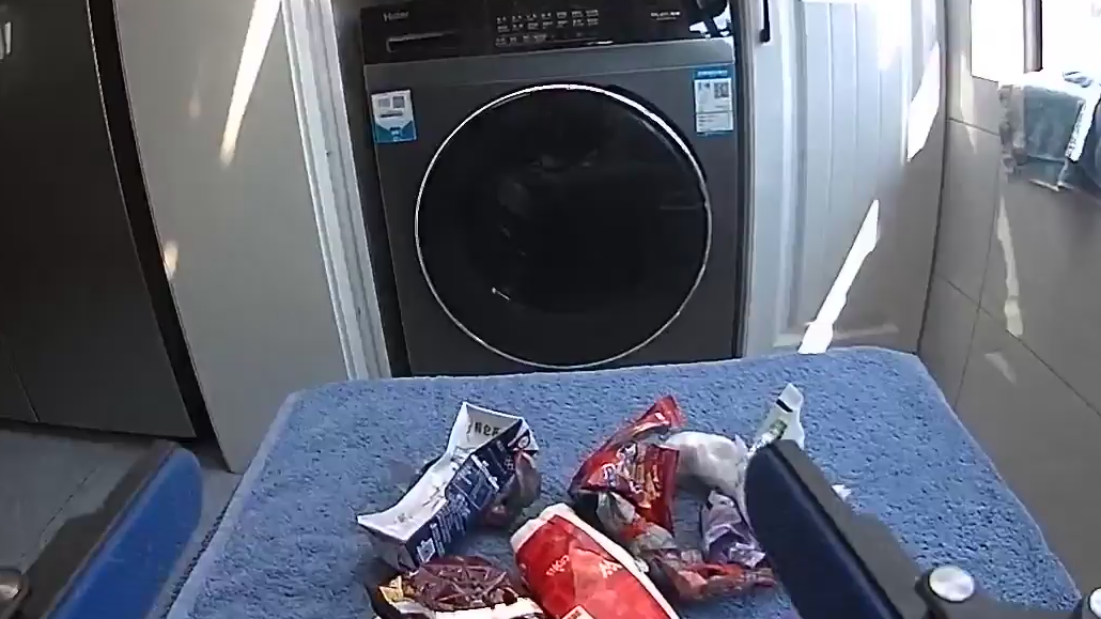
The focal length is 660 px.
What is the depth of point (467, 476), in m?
0.409
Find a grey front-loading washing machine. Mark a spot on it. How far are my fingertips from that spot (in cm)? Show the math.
Where the fingertips would meet: pixel (471, 425), depth ≈ 13.1 cm
Grey front-loading washing machine: pixel (557, 133), depth ≈ 100.1 cm
Ahead = object depth - fingertip depth = 100.1 - 13.1 = 87.0 cm
Right of the fingertips ≈ 13.1 cm
Down from the fingertips ≈ -22.2 cm
Distance = √(ahead² + right² + down²) = √(87.0² + 13.1² + (-22.2)²) = 90.7 cm
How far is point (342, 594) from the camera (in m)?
0.371
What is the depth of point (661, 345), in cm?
110.5
